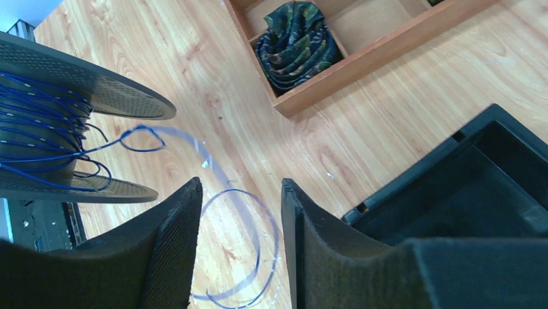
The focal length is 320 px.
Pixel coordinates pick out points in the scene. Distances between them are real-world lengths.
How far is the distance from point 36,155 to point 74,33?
0.51 metres

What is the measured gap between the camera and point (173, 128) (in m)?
0.44

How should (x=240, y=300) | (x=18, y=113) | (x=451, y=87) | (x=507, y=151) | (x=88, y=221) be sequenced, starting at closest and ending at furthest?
(x=18, y=113) < (x=507, y=151) < (x=451, y=87) < (x=240, y=300) < (x=88, y=221)

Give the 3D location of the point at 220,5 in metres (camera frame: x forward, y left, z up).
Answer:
(0.451, 0.078, 0.216)

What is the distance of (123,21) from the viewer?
52.1 centimetres

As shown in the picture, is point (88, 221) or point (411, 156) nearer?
point (411, 156)

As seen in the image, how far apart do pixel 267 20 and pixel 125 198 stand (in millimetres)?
240

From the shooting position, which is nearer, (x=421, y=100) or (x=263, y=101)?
(x=421, y=100)

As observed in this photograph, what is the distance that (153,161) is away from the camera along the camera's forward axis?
0.44 metres

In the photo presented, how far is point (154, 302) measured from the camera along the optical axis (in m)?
0.07

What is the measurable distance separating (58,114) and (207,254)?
9.95 inches

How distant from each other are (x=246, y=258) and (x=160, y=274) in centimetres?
30.3

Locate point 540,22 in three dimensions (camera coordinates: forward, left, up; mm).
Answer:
(309, -250, 124)

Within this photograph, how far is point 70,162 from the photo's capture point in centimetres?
19.5

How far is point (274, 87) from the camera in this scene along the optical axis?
0.35 metres

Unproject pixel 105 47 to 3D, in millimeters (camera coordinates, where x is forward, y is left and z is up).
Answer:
(526, 292, 186)

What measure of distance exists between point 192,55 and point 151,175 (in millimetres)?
181

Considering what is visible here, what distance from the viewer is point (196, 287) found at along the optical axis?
382 mm

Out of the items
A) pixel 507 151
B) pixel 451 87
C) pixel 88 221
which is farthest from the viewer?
pixel 88 221

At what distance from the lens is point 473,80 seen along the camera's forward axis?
31.9 cm

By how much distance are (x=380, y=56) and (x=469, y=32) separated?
0.09 meters

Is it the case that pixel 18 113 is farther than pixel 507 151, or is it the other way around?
pixel 507 151

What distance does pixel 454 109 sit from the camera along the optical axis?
0.32 metres
